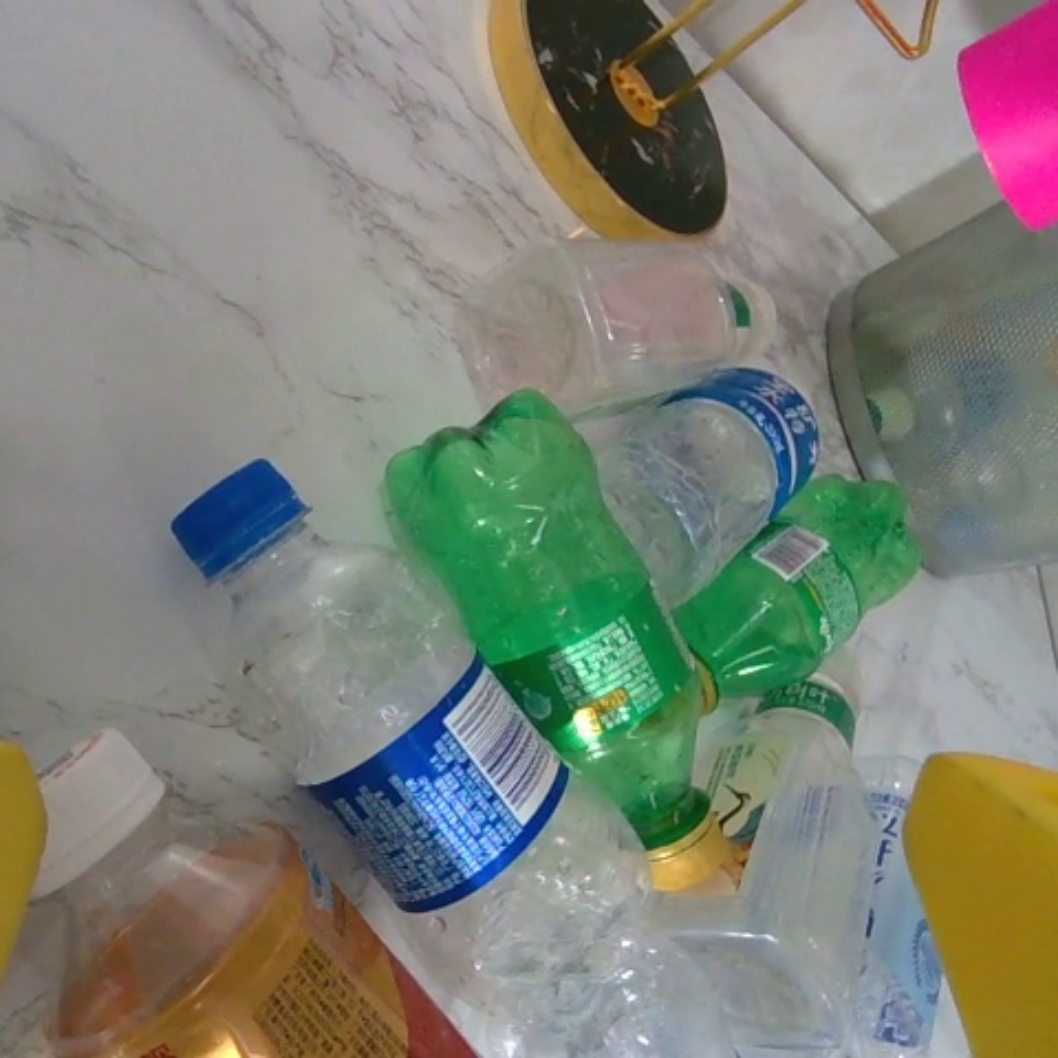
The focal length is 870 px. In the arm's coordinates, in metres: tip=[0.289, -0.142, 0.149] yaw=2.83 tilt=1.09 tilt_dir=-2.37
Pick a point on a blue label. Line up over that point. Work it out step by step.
Blue label: pixel (450, 803)
Where the gripper would land: (133, 819)
Offset right in the image ≈ 0.069 m
Offset up in the image ≈ 0.007 m
Image right, in the arm's axes = (cos(yaw), sin(yaw)) = (cos(2.83), sin(2.83)) = (-0.952, 0.307)
Image up, in the arm's axes = (-sin(yaw), cos(yaw)) = (-0.307, -0.952)
Move = offset right × image right + offset up × image up = 0.069 × (-0.952, 0.307) + 0.007 × (-0.307, -0.952) = (-0.068, 0.015) m
Goal = tip + move = (0.289, -0.142) + (-0.068, 0.015) = (0.221, -0.127) m
Distance to move = √((-0.068)² + 0.015²) = 0.070 m
Lined up to begin with (within 0.02 m)? 0.070 ≥ 0.02, so no
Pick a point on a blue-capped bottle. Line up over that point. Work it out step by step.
Blue-capped bottle: pixel (514, 871)
Where the gripper would land: (133, 819)
Offset right in the image ≈ 0.088 m
Offset up in the image ≈ -0.008 m
Image right, in the arm's axes = (cos(yaw), sin(yaw)) = (cos(2.83), sin(2.83)) = (-0.952, 0.307)
Image up, in the arm's axes = (-sin(yaw), cos(yaw)) = (-0.307, -0.952)
Move = offset right × image right + offset up × image up = 0.088 × (-0.952, 0.307) + (-0.008) × (-0.307, -0.952) = (-0.081, 0.035) m
Goal = tip + move = (0.289, -0.142) + (-0.081, 0.035) = (0.208, -0.107) m
Distance to move = √((-0.081)² + 0.035²) = 0.088 m
Lined up to begin with (within 0.02 m)? 0.088 ≥ 0.02, so no
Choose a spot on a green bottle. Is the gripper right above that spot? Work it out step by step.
Green bottle: pixel (499, 508)
Where the gripper would land: (133, 819)
Offset right in the image ≈ 0.089 m
Offset up in the image ≈ 0.089 m
Image right, in the arm's axes = (cos(yaw), sin(yaw)) = (cos(2.83), sin(2.83)) = (-0.952, 0.307)
Image up, in the arm's axes = (-sin(yaw), cos(yaw)) = (-0.307, -0.952)
Move = offset right × image right + offset up × image up = 0.089 × (-0.952, 0.307) + 0.089 × (-0.307, -0.952) = (-0.112, -0.057) m
Goal = tip + move = (0.289, -0.142) + (-0.112, -0.057) = (0.177, -0.199) m
Distance to move = √((-0.112)² + (-0.057)²) = 0.126 m
Lined up (within 0.02 m)? 0.126 ≥ 0.02, so no
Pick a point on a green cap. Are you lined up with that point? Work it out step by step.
Green cap: pixel (816, 695)
Where the gripper would land: (133, 819)
Offset right in the image ≈ 0.272 m
Offset up in the image ≈ 0.060 m
Image right, in the arm's axes = (cos(yaw), sin(yaw)) = (cos(2.83), sin(2.83)) = (-0.952, 0.307)
Image up, in the arm's axes = (-sin(yaw), cos(yaw)) = (-0.307, -0.952)
Move = offset right × image right + offset up × image up = 0.272 × (-0.952, 0.307) + 0.060 × (-0.307, -0.952) = (-0.277, 0.026) m
Goal = tip + move = (0.289, -0.142) + (-0.277, 0.026) = (0.012, -0.116) m
Distance to move = √((-0.277)² + 0.026²) = 0.278 m
Lined up (within 0.02 m)? 0.278 ≥ 0.02, so no
